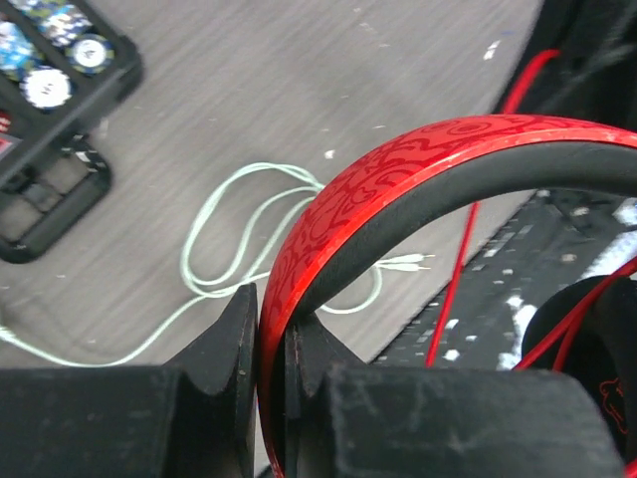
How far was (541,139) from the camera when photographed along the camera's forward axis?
0.315 ft

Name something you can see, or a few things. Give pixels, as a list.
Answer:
- pale cable (238, 213)

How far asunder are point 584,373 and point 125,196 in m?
0.410

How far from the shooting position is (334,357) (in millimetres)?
83

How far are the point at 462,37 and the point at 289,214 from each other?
301 mm

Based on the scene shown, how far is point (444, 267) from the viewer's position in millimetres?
493

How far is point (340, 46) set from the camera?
0.488 m

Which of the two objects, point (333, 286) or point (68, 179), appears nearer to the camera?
point (333, 286)

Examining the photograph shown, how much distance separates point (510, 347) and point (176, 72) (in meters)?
0.474

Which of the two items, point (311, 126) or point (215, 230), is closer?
point (215, 230)

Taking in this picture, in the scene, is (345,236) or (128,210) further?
(128,210)

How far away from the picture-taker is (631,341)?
0.459 ft

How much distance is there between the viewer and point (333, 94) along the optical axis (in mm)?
483

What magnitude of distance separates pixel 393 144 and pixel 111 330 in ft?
1.324

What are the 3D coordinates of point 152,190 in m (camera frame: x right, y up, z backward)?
(-0.174, 0.051, -0.436)

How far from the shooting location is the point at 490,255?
0.503 meters

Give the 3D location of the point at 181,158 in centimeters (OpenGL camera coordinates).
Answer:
(-14.5, 8.5, -44.4)

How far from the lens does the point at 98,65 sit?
0.388 metres
